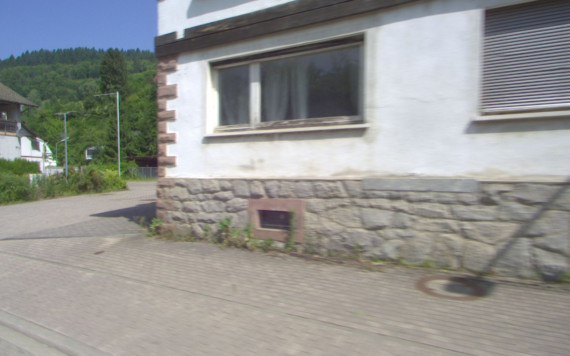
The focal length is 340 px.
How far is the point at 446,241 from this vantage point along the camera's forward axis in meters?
4.60

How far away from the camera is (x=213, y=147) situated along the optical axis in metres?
6.35

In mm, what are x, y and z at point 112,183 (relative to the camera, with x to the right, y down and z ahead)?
(-12074, 396, 23022)

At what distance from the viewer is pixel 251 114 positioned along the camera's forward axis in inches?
242

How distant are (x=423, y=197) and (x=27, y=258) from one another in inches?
274

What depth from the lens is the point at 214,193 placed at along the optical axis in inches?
248

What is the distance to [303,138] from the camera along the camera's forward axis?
5570mm

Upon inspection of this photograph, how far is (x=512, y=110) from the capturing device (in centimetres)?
442

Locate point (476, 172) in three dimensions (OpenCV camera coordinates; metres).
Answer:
(2.52, -0.07, 4.53)

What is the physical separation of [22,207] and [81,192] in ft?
21.2

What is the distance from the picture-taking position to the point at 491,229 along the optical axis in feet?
14.4

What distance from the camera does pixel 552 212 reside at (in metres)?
4.15

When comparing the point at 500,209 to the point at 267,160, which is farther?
the point at 267,160

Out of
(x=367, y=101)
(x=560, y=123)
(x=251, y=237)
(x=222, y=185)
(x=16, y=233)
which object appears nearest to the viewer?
(x=560, y=123)

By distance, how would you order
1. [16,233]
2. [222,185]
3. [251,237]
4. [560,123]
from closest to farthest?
1. [560,123]
2. [251,237]
3. [222,185]
4. [16,233]

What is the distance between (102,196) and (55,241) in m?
11.9

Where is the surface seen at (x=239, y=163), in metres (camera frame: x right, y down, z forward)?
(-0.84, -0.25, 6.13)

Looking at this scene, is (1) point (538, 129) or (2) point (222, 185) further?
(2) point (222, 185)

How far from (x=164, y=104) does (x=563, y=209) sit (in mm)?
6652

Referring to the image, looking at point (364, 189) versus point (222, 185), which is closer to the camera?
point (364, 189)

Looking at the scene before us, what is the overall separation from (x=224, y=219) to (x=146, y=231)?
240cm

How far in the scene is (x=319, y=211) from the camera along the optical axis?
5.37 metres

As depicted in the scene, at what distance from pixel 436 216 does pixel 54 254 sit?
6.67 m
